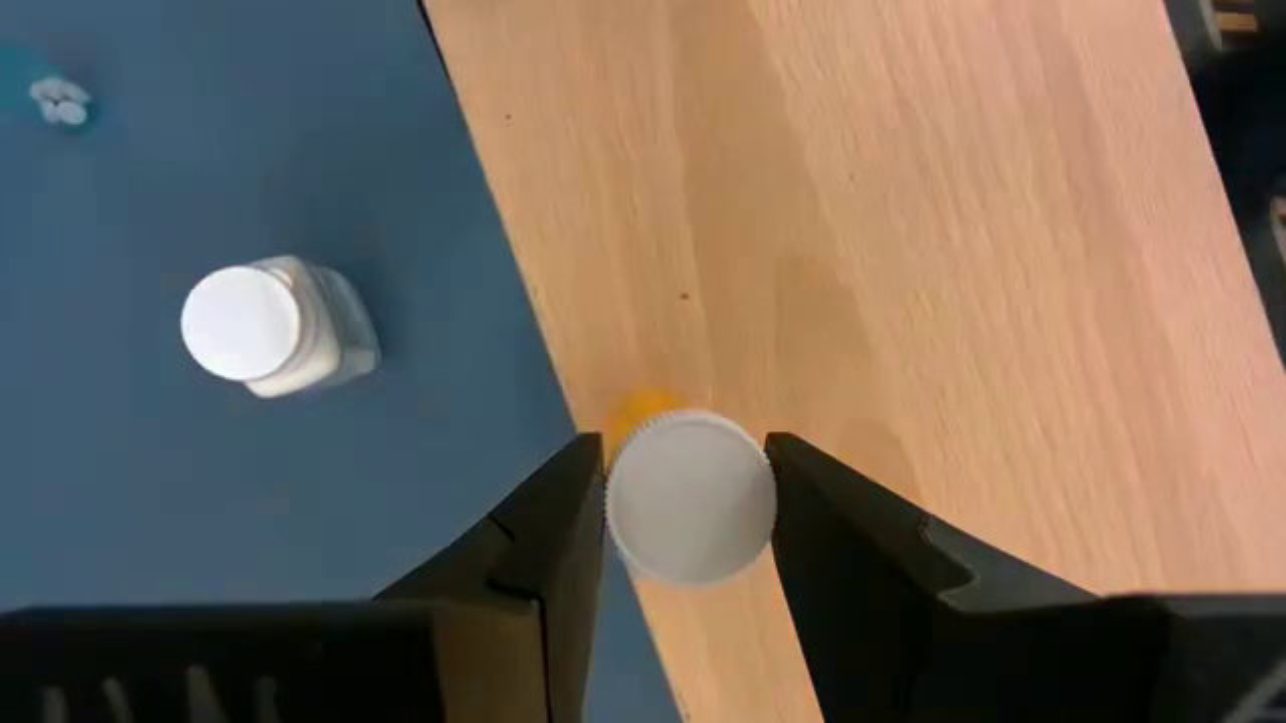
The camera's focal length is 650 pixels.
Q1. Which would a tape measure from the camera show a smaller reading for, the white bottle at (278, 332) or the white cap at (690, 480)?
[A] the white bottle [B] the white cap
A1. B

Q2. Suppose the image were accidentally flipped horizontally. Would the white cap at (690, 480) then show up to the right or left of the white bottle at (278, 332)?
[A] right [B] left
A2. B

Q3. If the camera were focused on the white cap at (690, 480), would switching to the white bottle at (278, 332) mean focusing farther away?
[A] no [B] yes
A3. B

